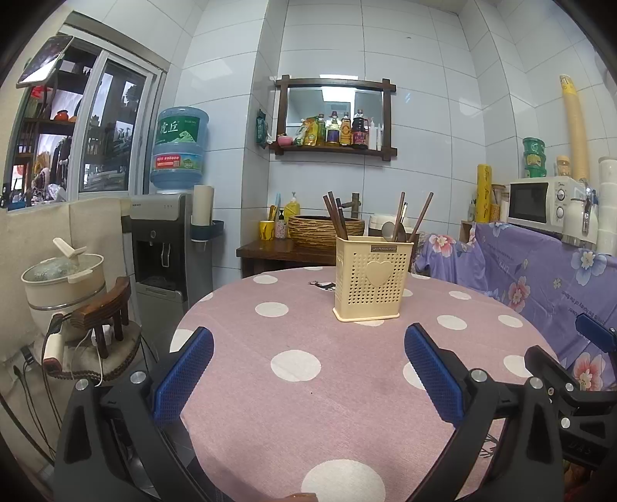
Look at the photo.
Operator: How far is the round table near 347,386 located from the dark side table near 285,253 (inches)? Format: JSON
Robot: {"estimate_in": 31.9}
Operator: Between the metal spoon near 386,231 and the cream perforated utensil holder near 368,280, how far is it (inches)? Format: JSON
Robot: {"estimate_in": 4.7}
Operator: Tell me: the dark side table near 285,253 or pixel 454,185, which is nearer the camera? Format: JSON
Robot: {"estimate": "dark side table near 285,253"}
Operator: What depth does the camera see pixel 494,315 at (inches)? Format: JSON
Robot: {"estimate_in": 17.0}
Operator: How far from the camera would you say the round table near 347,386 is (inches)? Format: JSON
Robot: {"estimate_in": 10.3}
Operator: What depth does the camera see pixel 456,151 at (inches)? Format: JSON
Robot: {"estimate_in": 48.4}
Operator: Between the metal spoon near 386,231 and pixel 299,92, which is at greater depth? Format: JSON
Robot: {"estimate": "pixel 299,92"}
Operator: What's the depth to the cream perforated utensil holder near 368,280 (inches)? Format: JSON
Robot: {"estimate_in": 16.7}
